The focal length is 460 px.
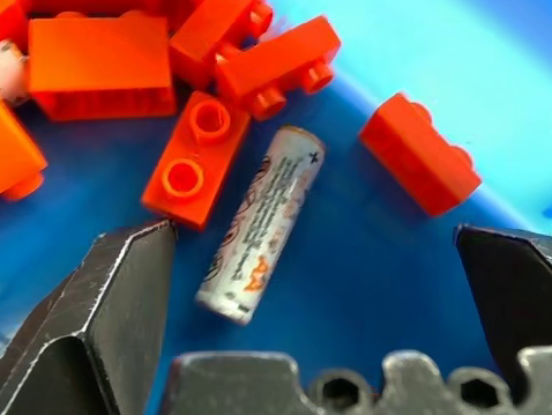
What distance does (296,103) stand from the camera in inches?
5.11

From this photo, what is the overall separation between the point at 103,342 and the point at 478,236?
0.075 meters

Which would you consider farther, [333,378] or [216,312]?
[216,312]

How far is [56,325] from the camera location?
2.37 inches

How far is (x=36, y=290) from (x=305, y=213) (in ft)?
0.226

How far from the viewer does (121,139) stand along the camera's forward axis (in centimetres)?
12.3

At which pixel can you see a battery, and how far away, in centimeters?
(261,224), 11.0 centimeters

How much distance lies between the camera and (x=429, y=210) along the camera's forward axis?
12.0cm

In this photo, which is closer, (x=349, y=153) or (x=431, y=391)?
(x=431, y=391)

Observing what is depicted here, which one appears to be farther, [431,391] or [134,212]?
[134,212]

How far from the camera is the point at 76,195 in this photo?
0.116 m

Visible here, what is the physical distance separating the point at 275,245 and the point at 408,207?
0.040 metres

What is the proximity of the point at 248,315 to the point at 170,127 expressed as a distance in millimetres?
56

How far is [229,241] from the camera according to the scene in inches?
4.36

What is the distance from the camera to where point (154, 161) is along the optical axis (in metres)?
0.122

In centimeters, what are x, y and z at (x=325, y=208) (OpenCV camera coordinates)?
(1.3, 0.0, 12.3)

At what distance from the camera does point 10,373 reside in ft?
0.179

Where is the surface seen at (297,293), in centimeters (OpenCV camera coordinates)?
(0.6, 2.2, 11.6)
